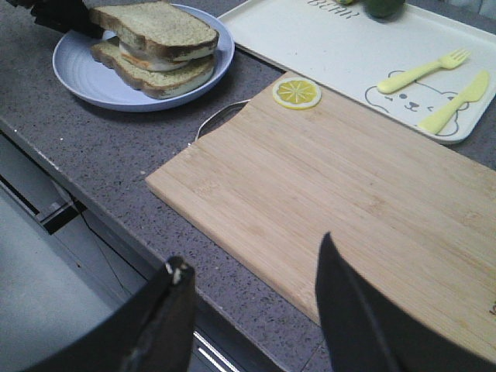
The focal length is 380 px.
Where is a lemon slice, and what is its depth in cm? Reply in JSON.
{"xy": [297, 93], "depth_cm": 45.3}
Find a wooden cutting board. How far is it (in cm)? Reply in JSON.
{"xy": [281, 177], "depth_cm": 37.6}
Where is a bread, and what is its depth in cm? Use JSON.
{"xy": [160, 85], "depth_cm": 45.5}
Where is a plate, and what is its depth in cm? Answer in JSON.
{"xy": [95, 83], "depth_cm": 48.6}
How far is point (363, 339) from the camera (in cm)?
6.9
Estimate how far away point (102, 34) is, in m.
0.52
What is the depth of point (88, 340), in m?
0.07
